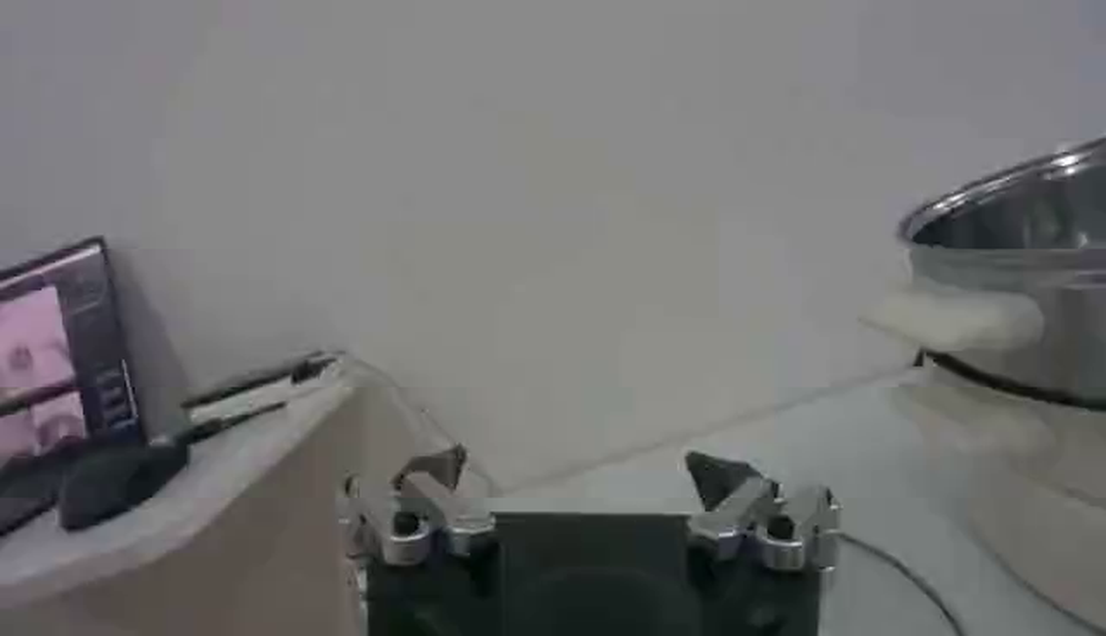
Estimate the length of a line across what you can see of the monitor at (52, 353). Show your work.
Physical size ≈ 22.4 cm
Edge pixels: (35, 260), (70, 443)
Size in the image = √((70 − 35)² + (443 − 260)²) = 186 px
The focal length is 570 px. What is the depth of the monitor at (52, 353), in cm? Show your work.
Distance from the camera = focal length × physical size ÷ size in the image = 570 × 22.4 ÷ 186 = 68.6 cm
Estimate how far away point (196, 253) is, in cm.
68.0
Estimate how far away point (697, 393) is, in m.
0.667
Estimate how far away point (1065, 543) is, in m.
0.297
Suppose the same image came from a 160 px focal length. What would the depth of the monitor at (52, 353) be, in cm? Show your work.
Distance from the camera = focal length × physical size ÷ size in the image = 160 × 22.4 ÷ 186 = 19.3 cm
